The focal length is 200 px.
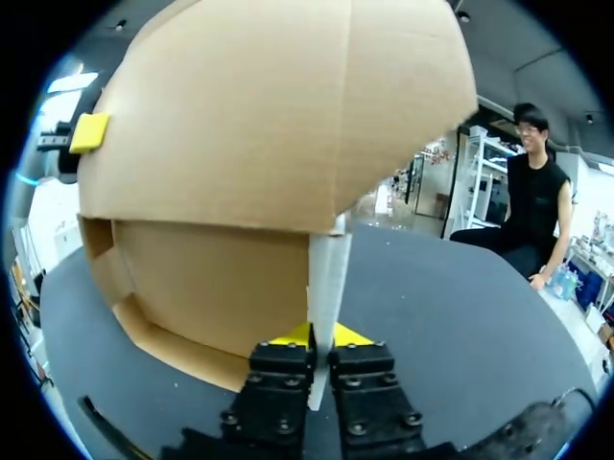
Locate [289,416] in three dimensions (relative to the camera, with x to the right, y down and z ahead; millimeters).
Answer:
(-10, 52, 44)

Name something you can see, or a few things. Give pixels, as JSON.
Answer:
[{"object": "box", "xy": [258, 125]}]

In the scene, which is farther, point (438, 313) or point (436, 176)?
point (436, 176)

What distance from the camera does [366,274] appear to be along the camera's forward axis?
0.31m

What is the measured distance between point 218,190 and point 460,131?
141.85 inches

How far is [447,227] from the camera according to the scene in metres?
2.84

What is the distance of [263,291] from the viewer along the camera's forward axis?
11.4 cm

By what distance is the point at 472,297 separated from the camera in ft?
0.83

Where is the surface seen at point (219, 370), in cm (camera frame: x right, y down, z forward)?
(-8.3, 10.1, 12.5)

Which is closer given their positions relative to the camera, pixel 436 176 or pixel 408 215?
pixel 436 176

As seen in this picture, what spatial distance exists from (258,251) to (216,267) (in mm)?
34

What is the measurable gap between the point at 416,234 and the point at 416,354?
0.44 meters

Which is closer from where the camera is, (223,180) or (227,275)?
(223,180)

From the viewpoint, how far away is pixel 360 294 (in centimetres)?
25.9

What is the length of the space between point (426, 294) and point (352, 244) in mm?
198

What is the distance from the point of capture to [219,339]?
0.457 feet

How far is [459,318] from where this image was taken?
21.0 centimetres

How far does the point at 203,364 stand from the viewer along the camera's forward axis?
0.412 feet
